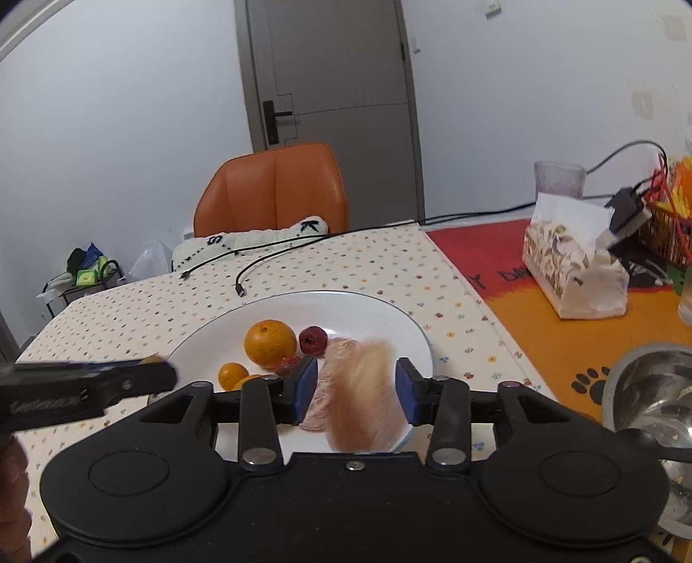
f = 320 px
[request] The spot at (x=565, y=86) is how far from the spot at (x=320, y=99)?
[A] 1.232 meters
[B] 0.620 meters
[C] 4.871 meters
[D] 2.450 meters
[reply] A
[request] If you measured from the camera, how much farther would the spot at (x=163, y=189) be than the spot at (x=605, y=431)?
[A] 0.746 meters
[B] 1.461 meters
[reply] B
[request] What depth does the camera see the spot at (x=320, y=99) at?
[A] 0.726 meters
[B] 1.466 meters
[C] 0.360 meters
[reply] B
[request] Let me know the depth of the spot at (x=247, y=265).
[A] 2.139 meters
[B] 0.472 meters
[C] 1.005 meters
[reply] B
